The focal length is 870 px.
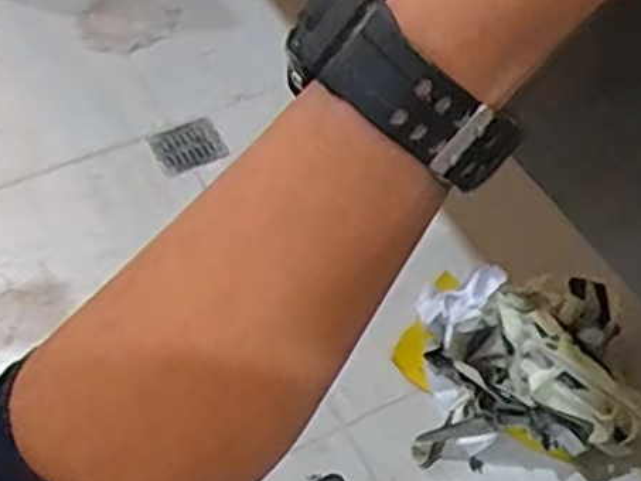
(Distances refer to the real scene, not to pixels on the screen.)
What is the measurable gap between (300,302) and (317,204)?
0.105ft

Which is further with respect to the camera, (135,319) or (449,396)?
(449,396)

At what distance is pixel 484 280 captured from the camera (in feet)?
3.301

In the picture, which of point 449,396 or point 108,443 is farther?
point 449,396

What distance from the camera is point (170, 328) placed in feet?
0.832

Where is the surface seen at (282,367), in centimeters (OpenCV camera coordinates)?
(-1.2, 3.9, 26.5)

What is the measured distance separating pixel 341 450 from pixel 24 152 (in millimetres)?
708

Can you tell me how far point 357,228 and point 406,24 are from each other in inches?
2.26

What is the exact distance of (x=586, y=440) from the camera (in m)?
0.919

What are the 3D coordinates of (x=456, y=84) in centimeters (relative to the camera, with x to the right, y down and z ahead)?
(3.6, -4.1, 23.1)

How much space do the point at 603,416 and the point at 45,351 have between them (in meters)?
0.777

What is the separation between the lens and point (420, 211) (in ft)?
0.848

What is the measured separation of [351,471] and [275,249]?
809 mm

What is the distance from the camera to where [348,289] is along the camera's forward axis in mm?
262

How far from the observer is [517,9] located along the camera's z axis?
0.219 meters

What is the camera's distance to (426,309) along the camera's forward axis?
3.490ft

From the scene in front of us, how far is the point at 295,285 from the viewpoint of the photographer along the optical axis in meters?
0.253

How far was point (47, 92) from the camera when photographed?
1.473 m

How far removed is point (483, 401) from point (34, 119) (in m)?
0.888

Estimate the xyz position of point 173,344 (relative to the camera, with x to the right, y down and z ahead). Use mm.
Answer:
(-43, 31, 254)
